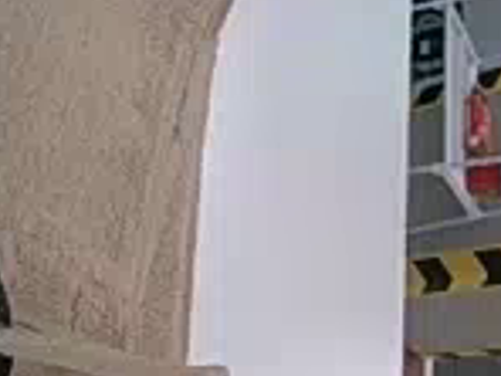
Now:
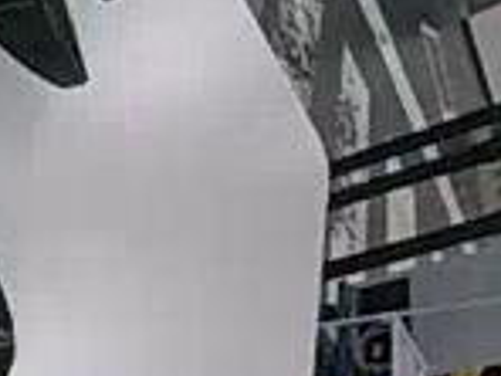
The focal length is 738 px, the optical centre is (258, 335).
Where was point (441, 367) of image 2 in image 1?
[496, 59]
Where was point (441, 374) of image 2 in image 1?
[496, 66]
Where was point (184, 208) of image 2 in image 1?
out of view
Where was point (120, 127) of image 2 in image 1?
out of view
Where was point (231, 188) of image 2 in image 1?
out of view
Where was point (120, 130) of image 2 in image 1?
out of view
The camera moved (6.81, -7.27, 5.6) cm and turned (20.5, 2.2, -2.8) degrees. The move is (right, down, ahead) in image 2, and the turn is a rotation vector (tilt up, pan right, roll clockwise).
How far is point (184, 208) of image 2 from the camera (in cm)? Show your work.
Match in image 1: out of view, so can't triangulate
Estimated depth: about 49.8 cm
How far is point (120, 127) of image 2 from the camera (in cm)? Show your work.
Match in image 1: out of view, so can't triangulate
Estimated depth: about 45.0 cm
